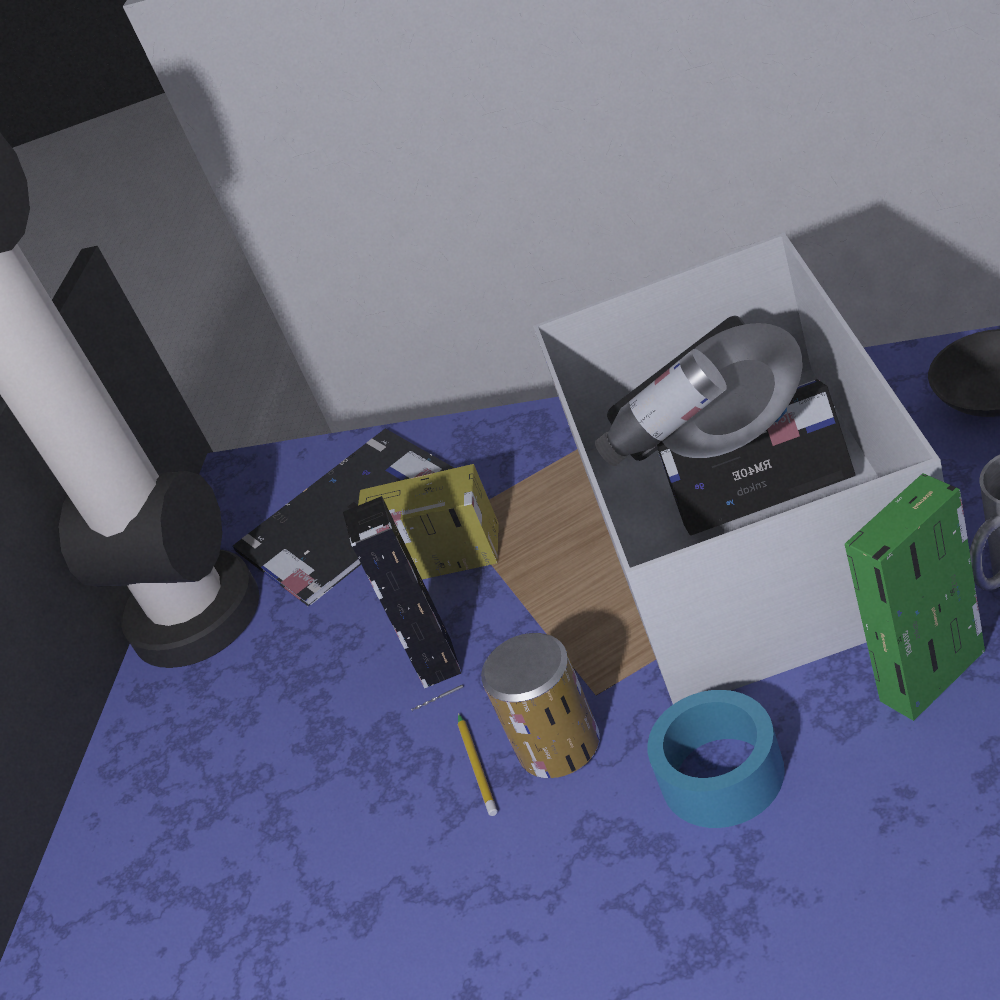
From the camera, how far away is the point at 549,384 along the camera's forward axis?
2132 mm

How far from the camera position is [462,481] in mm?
1507

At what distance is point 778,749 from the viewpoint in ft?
4.024

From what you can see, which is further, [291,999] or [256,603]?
[256,603]

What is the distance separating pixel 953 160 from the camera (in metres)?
1.821

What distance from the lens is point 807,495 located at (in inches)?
57.57

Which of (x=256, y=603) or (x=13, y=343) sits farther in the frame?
(x=256, y=603)

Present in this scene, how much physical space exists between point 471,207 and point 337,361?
0.329 m

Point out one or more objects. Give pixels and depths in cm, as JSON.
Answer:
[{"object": "book", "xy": [316, 521], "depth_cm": 165.6}]

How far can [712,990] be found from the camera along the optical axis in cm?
111.8

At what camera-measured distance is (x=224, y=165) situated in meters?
1.959

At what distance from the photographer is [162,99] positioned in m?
4.726

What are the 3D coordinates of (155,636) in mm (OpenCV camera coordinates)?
(-347, 138, 1554)

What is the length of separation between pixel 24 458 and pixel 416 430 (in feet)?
1.465

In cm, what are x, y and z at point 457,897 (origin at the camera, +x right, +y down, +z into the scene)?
(-3.4, 32.2, 124.8)

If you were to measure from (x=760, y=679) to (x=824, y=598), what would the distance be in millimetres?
96

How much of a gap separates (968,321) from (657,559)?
934mm

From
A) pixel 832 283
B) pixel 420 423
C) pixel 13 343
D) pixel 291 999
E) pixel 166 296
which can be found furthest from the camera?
pixel 166 296
